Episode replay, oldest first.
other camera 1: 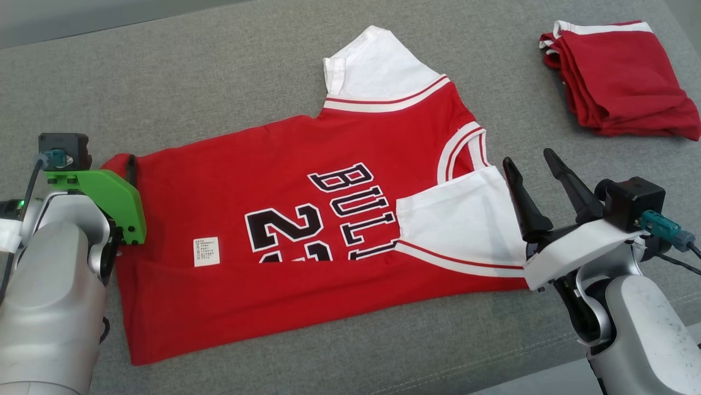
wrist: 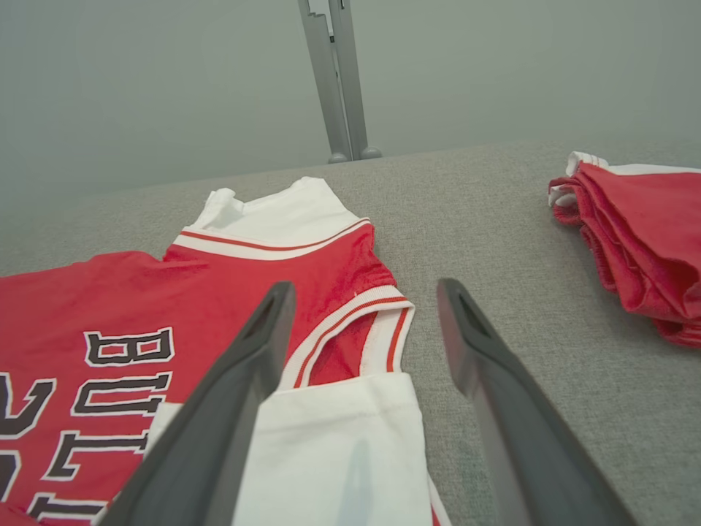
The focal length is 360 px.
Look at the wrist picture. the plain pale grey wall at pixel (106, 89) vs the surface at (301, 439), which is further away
the plain pale grey wall at pixel (106, 89)

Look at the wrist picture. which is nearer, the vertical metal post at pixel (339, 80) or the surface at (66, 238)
the surface at (66, 238)

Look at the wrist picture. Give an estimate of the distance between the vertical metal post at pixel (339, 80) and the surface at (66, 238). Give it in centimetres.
about 46.9 centimeters

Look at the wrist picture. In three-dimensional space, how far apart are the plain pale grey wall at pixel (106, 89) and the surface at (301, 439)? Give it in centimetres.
about 74.5 centimeters

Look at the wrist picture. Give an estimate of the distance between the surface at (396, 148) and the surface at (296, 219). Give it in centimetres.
about 45.1 centimeters

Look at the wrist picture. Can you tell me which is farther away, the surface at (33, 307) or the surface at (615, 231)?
the surface at (33, 307)

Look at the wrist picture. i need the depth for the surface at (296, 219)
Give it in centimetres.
about 30.5 centimeters

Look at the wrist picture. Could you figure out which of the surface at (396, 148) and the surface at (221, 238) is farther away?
the surface at (396, 148)

